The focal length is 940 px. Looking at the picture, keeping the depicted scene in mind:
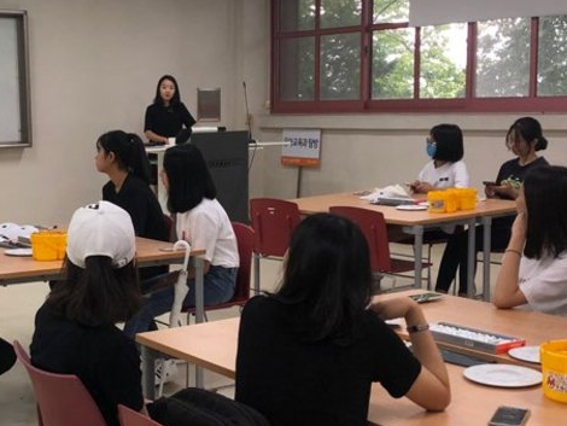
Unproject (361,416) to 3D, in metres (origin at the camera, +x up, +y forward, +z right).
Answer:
(-0.42, 1.94, 0.16)

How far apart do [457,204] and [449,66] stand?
11.4ft

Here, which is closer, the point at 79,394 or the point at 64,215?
the point at 79,394

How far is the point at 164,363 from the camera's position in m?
3.96

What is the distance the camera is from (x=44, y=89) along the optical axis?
28.3ft

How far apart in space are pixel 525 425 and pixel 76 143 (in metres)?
7.47

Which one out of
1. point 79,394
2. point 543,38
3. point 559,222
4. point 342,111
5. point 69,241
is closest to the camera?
point 79,394

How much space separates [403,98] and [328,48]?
108 cm

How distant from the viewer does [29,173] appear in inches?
340

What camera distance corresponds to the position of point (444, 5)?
8.50 m

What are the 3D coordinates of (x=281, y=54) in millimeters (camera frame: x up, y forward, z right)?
(1686, 10150, -32)

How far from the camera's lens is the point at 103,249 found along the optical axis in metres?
2.45

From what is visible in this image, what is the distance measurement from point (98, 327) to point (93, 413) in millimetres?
284

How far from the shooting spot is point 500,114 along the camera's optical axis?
27.2 ft

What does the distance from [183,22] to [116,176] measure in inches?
218

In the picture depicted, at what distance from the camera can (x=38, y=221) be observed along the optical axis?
28.8 feet

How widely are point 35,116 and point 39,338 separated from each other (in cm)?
660

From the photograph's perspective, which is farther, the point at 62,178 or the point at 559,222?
the point at 62,178

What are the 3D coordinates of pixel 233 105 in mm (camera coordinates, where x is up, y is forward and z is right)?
(1161, 10203, -549)

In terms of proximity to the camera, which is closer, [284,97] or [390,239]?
[390,239]

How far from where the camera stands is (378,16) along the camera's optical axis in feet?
30.1

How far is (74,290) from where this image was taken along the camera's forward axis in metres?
2.35

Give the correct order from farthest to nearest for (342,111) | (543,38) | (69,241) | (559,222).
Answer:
(342,111) > (543,38) > (559,222) > (69,241)
